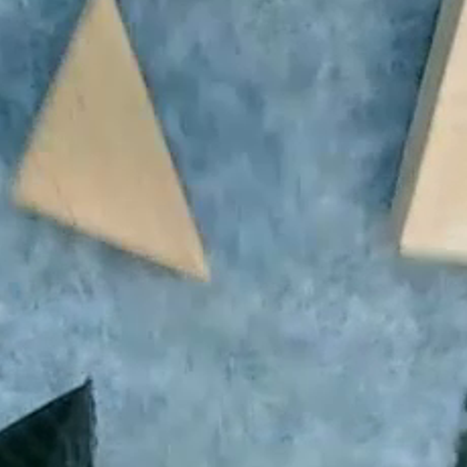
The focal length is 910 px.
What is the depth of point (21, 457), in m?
0.11
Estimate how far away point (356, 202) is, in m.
0.14
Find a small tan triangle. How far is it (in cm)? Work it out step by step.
Location: (96, 171)
Opposite edges: (18, 173), (158, 124)
Apparent size = √((158 − 18)² + (173 − 124)²) = 148 px
Physical size ≈ 2.3 cm
Depth = focal length × physical size / apparent size = 910 × 2.3 / 148 = 14.1 cm
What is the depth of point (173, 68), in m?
0.14
